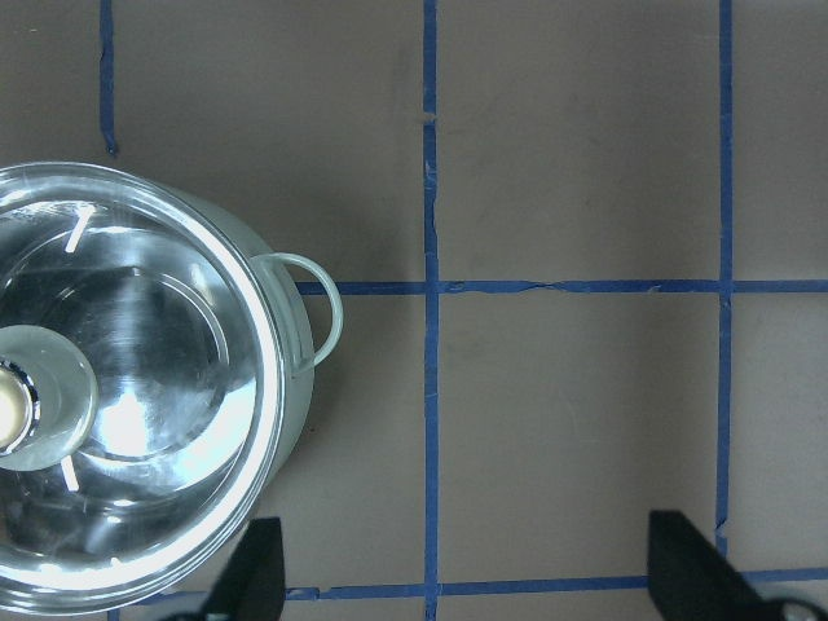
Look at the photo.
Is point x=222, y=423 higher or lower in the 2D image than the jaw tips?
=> Higher
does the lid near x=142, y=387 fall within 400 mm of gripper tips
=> Yes
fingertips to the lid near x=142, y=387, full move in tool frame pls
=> 204 mm to the left, 25 mm down and 258 mm forward
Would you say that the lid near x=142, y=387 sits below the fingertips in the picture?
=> No
